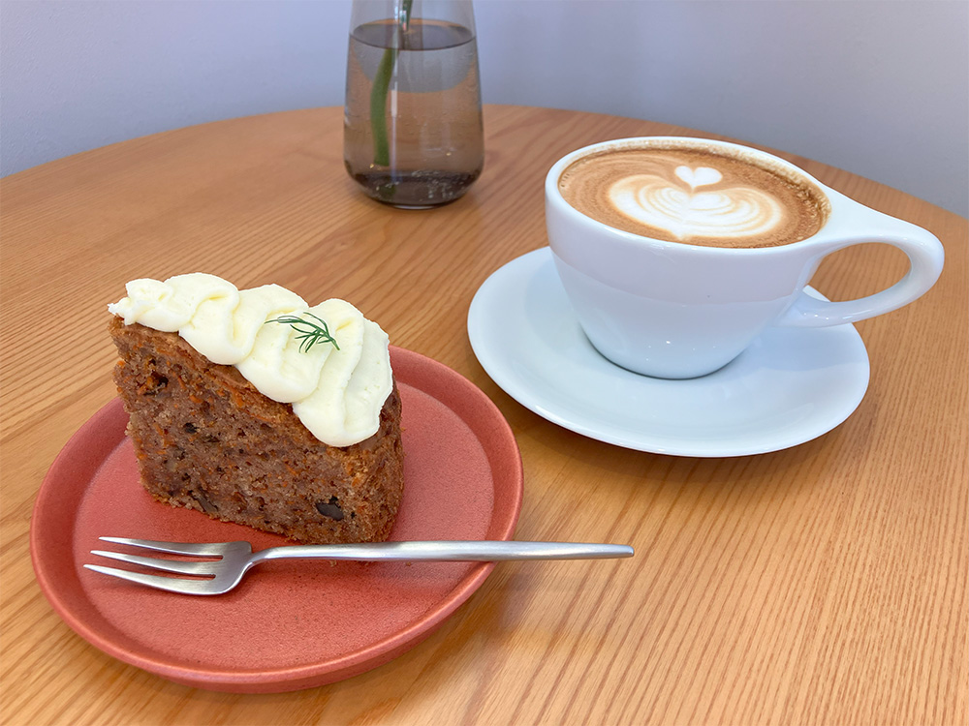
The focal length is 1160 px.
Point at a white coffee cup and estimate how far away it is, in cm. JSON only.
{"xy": [714, 282], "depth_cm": 40.3}
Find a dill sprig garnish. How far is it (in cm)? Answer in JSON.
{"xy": [308, 331], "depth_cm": 35.5}
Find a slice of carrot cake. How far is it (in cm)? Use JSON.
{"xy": [262, 407], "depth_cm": 34.4}
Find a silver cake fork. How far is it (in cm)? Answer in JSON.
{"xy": [243, 557], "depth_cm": 35.1}
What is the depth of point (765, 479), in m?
0.406
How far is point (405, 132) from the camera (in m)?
0.527
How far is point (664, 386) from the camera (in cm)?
44.3
